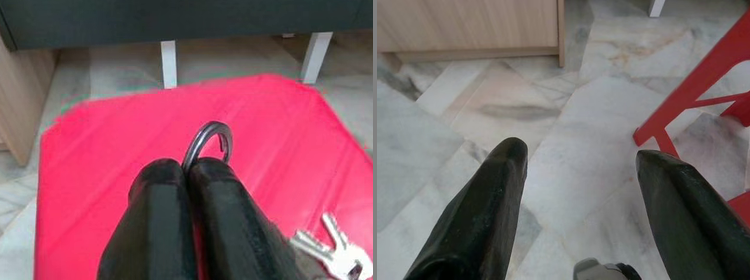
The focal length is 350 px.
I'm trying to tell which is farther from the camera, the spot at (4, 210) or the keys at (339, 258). spot at (4, 210)
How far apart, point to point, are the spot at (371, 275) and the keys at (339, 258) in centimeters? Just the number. 1.9
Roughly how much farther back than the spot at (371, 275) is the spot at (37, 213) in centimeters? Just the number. 4.1
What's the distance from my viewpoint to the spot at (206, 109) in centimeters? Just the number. 31.5
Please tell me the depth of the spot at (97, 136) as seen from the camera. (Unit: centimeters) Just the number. 29.5
